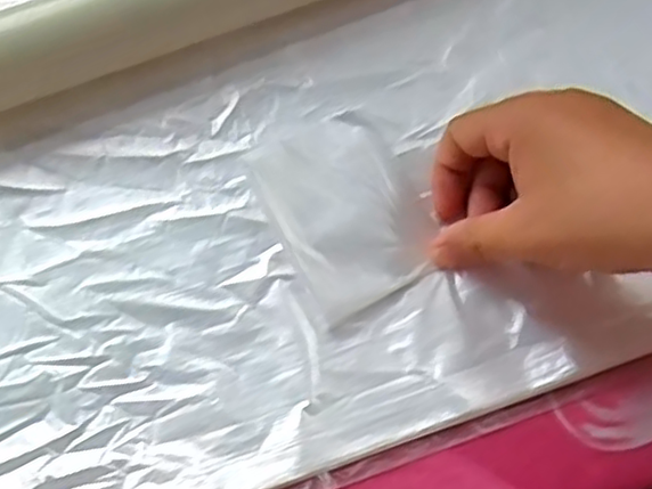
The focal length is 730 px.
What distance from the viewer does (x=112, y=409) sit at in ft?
0.979

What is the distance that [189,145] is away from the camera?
0.329 meters

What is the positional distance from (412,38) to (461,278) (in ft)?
0.391

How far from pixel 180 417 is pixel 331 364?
2.60 inches

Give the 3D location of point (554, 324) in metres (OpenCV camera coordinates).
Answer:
(0.099, 0.035, 0.319)

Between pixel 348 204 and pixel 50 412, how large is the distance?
0.152 metres

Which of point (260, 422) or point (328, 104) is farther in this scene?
point (328, 104)

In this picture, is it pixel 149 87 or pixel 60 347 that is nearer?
pixel 60 347

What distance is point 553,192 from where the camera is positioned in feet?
0.892

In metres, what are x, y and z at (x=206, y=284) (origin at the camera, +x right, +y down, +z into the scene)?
(-0.052, 0.017, 0.314)

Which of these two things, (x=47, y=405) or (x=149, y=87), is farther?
(x=149, y=87)

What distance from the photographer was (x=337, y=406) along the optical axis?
0.990 feet

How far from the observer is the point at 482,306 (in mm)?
318

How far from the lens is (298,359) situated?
0.307 meters

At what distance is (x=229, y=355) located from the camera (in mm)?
306

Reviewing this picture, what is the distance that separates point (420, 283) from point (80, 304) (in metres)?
0.147

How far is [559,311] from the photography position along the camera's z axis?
32.0cm

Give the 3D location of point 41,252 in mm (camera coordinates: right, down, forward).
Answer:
(-124, 3, 312)

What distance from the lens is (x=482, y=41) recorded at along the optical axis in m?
0.352

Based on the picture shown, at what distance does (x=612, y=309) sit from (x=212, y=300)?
0.174 m

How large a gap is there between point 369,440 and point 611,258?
0.388 feet
